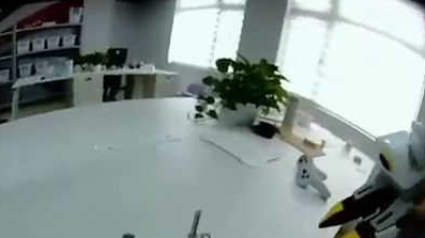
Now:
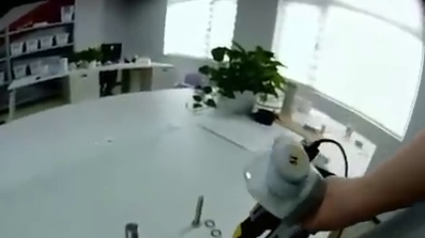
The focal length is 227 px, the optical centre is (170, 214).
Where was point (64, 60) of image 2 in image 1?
[70, 62]
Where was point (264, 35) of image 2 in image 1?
[269, 48]
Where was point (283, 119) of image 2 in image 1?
[283, 132]
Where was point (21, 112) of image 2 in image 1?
[24, 112]
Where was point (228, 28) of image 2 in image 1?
[234, 39]
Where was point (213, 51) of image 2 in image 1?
[218, 62]
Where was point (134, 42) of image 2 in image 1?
[140, 48]
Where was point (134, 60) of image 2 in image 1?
[138, 66]
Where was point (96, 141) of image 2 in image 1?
[97, 147]
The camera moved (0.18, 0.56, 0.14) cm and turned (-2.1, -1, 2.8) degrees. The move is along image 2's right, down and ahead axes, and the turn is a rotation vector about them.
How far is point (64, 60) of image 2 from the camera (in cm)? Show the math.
In image 1: (70, 62)
Lens distortion: too large to triangulate
Depth ≈ 233.7 cm
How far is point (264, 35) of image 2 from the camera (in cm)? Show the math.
In image 1: (269, 48)
Lens distortion: too large to triangulate
Depth ≈ 199.5 cm
